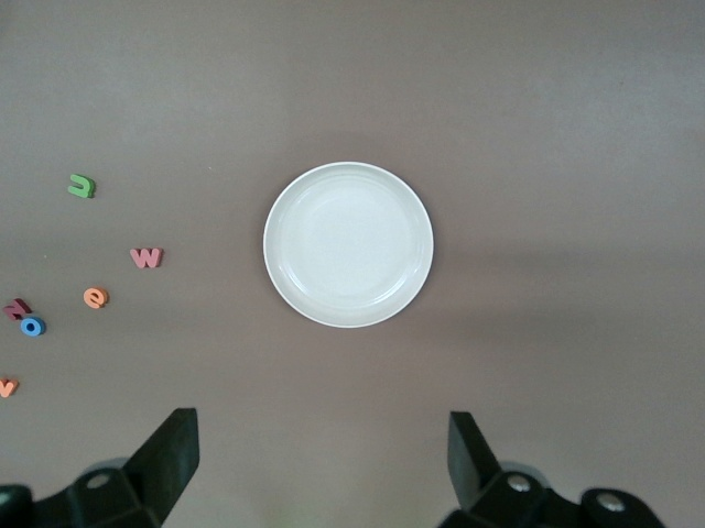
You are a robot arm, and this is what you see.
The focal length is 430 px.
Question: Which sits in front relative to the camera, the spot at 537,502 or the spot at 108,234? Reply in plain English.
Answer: The spot at 537,502, it seems.

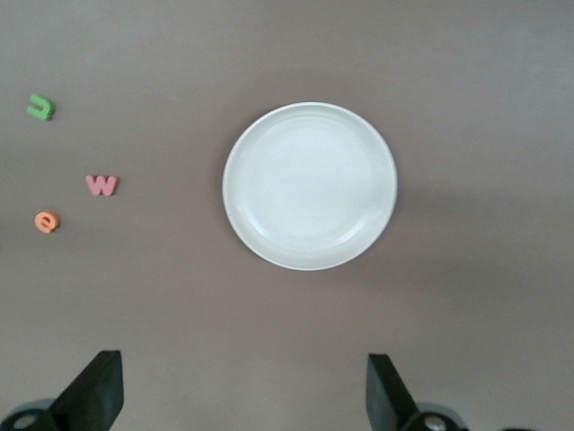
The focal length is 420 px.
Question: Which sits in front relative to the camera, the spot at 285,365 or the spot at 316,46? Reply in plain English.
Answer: The spot at 316,46, it seems.

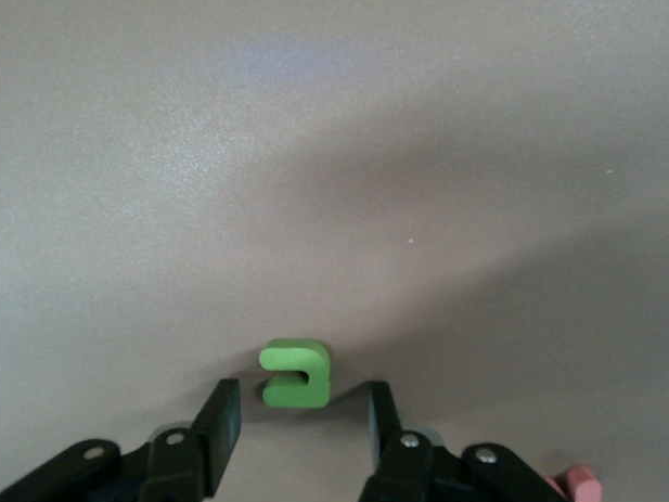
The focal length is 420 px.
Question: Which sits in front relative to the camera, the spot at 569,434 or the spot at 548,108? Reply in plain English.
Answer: The spot at 548,108, it seems.

